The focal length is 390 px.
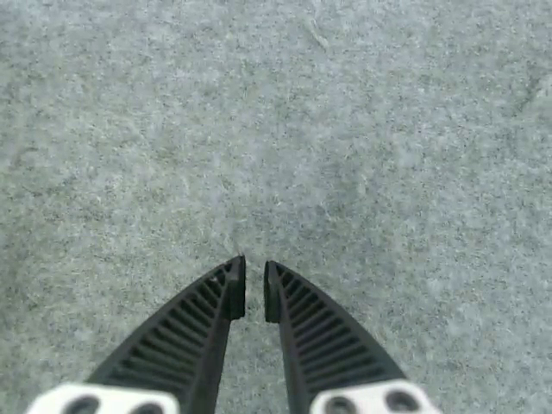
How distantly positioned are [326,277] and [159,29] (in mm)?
191

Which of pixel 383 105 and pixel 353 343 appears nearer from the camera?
pixel 353 343

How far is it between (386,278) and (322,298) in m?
0.122

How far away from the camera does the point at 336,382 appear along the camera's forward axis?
8.3 centimetres

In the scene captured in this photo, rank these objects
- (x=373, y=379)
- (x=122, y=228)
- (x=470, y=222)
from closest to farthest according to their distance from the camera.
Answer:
1. (x=373, y=379)
2. (x=122, y=228)
3. (x=470, y=222)

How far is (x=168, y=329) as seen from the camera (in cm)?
9.9

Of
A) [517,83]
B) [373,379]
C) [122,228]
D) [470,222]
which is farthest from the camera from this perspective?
[517,83]

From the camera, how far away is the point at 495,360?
216 millimetres

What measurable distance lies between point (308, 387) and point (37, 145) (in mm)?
208

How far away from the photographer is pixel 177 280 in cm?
20.4

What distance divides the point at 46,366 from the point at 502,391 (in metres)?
0.232

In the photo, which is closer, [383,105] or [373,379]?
[373,379]

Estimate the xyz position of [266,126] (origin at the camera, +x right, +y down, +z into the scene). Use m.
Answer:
(-0.011, -0.051, 0.244)

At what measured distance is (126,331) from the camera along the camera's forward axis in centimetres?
19.2

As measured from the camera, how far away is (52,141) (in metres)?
0.218

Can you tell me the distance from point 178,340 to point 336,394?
4.1cm

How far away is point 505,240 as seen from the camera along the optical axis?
24.3cm

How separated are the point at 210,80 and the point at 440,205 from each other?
165 millimetres

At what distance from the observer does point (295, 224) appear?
8.86 inches

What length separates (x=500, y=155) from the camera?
26.5 cm

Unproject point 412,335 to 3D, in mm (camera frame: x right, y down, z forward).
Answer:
(70, 70, 214)

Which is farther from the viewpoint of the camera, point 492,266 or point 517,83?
point 517,83

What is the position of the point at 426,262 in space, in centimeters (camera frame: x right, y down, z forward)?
(8.4, 3.2, 23.0)
